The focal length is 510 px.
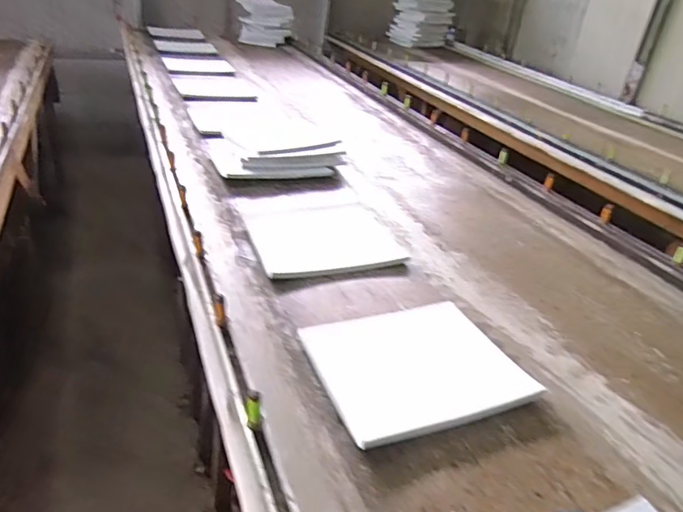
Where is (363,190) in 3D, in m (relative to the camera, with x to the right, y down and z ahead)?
(0.054, -0.160, 1.253)

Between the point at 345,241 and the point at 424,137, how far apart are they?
81.7cm

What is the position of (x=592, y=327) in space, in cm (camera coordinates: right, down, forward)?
(41.4, 11.8, 84.4)

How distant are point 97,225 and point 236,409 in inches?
73.35

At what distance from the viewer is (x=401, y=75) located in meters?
2.38

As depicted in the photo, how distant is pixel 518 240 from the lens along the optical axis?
1.09 meters

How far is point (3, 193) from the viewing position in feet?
4.01

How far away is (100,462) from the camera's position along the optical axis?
151.2cm

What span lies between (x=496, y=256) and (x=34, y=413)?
1454mm

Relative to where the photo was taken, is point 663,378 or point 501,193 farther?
point 501,193

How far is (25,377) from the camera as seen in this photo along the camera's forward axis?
1.63m

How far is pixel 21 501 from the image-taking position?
1370mm

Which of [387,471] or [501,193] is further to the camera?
[501,193]

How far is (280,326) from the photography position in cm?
77.7

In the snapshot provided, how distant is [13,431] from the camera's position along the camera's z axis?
152.3 centimetres

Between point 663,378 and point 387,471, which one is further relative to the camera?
point 663,378

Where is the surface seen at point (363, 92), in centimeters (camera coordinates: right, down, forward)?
(9.0, -67.5, 211.7)

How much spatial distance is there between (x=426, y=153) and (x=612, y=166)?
0.55 metres

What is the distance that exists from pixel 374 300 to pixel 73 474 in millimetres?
1160

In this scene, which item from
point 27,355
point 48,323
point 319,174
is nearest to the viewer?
point 319,174

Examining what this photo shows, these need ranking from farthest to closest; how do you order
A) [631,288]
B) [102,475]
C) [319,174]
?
[102,475] > [319,174] > [631,288]

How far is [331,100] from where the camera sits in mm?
2016

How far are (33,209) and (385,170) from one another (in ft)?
4.04
